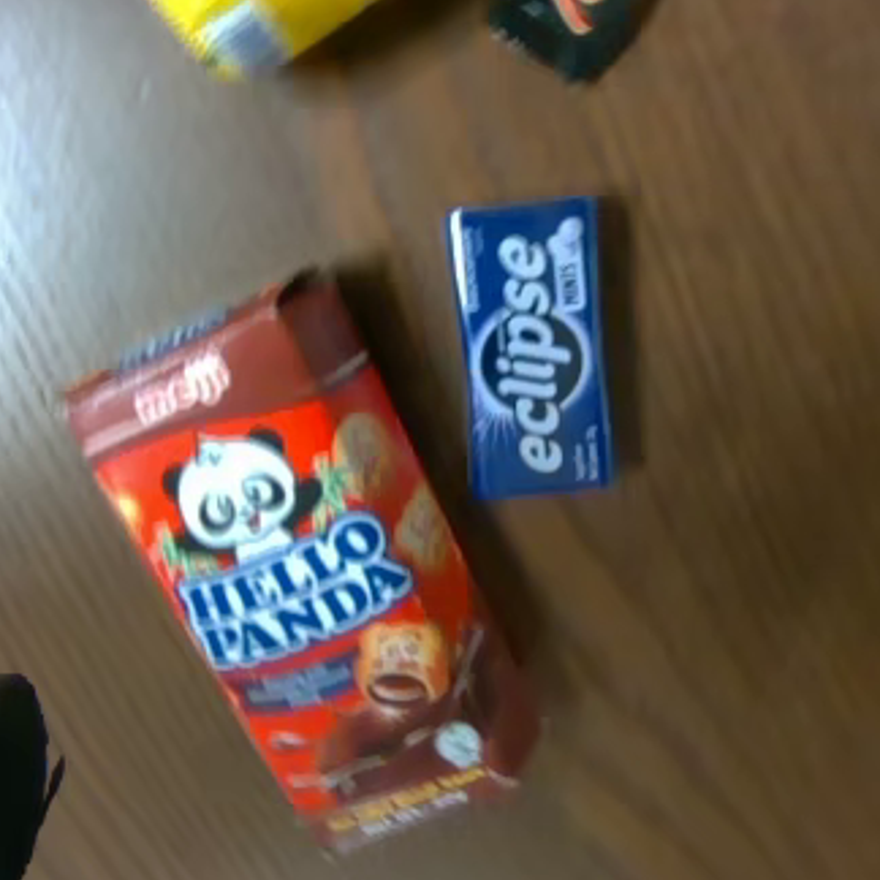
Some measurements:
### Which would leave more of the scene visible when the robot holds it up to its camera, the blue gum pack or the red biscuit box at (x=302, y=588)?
the blue gum pack

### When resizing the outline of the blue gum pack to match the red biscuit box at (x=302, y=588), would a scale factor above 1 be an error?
no

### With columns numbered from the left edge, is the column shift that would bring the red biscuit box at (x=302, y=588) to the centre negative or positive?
positive

